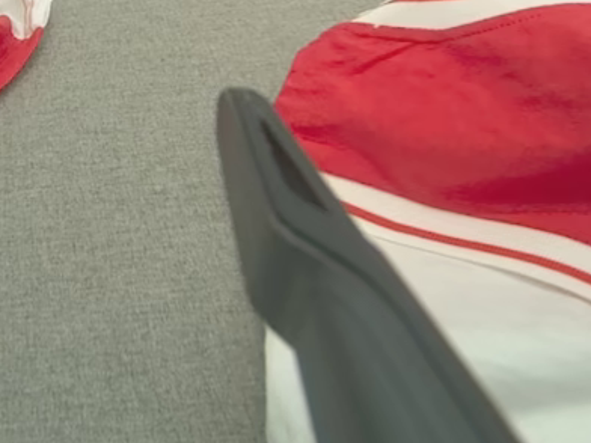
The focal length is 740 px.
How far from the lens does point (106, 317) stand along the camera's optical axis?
237 millimetres

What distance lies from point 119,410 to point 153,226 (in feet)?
0.221

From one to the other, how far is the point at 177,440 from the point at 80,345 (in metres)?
0.039

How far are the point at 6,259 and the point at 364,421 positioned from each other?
19.6 cm

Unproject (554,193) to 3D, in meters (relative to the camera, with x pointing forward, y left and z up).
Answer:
(0.264, -0.076, 0.010)

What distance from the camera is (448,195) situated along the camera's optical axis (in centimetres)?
27.1

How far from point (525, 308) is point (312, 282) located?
0.172 metres

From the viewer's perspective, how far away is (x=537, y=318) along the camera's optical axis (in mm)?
240

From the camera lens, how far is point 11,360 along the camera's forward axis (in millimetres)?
221

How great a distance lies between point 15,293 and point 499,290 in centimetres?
14.4

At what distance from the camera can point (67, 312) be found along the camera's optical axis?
234 mm

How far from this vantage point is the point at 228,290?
0.253m

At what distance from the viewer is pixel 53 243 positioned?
25.1 centimetres

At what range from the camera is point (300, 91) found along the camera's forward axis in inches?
10.91

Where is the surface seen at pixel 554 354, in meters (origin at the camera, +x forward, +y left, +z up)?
(0.231, -0.063, -0.032)

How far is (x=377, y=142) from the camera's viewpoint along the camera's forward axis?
0.269 meters

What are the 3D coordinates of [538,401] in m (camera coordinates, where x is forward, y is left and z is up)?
(0.226, -0.058, -0.043)
